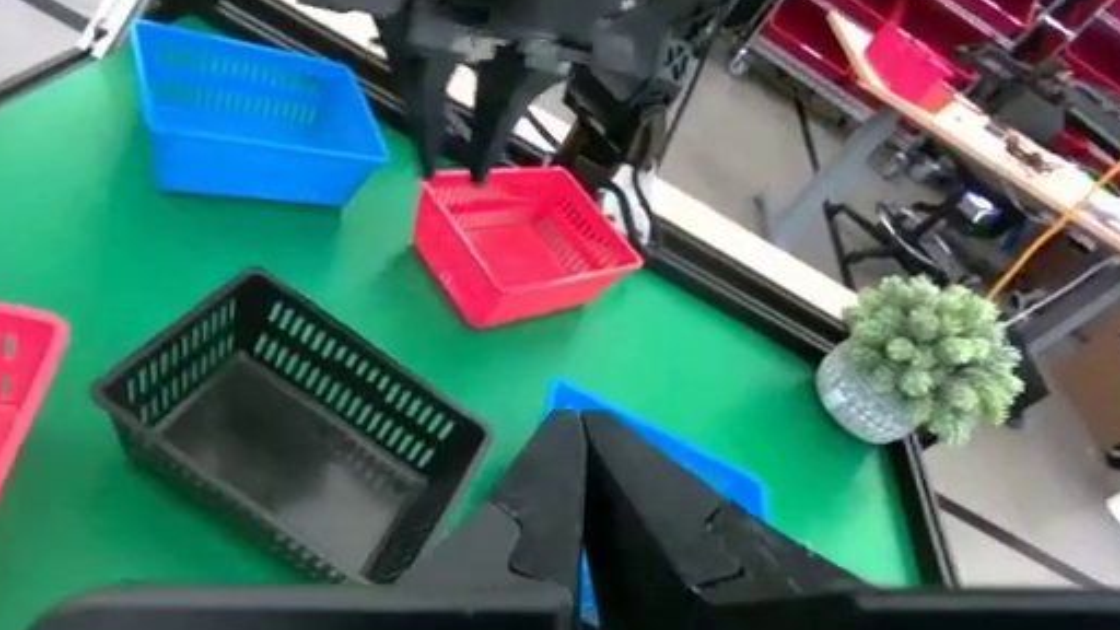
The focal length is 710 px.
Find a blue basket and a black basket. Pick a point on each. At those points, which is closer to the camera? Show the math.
Blue basket: pixel (259, 117), depth ~ 51.9 cm
Black basket: pixel (259, 403), depth ~ 37.3 cm
Comparison: 37.3 < 51.9
Answer: black basket
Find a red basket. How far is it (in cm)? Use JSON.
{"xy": [521, 248], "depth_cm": 57.1}
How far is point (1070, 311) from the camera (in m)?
2.724
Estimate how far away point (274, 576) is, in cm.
31.9
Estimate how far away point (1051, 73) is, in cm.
267.5
